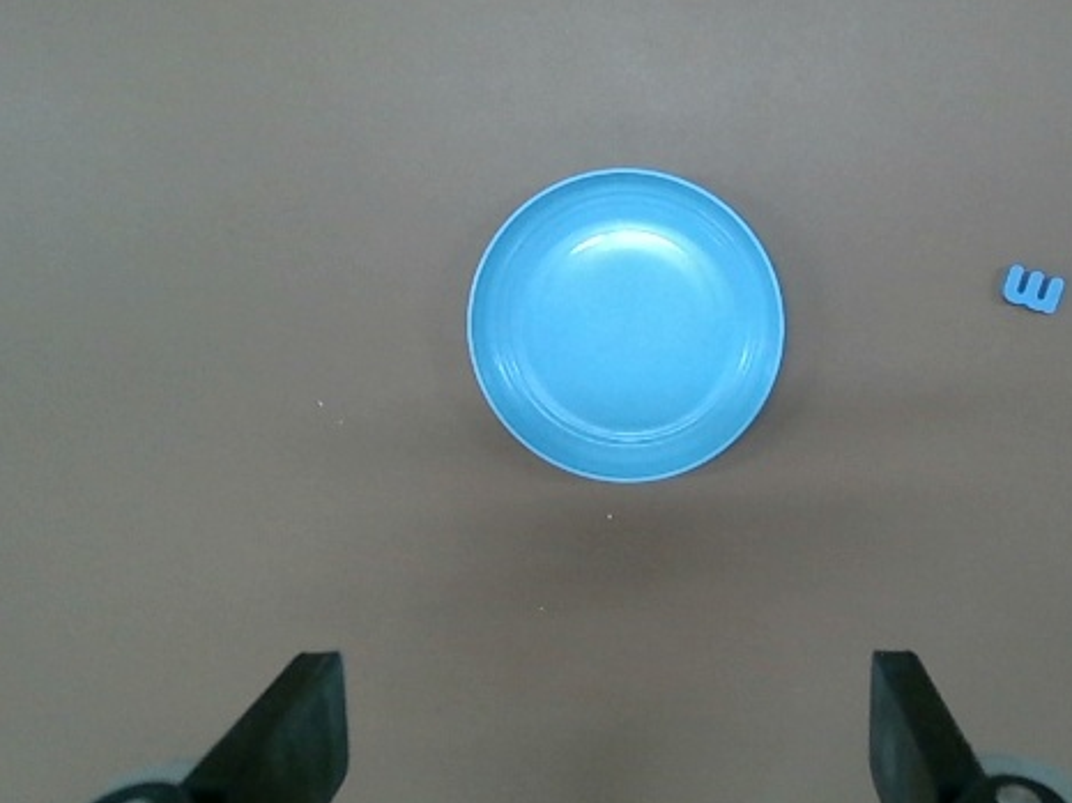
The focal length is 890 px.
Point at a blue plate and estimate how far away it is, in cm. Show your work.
Position in the image: (626, 327)
Endpoints: (468, 325), (785, 325)
Span in the image = 785 − 468 = 317 px
Actual span ≈ 19.9 cm
Depth = focal length × actual span / span in the image = 890 × 19.9 / 317 = 55.9 cm
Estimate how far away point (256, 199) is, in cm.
57.3
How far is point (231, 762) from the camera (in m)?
0.12
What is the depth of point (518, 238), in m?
0.56
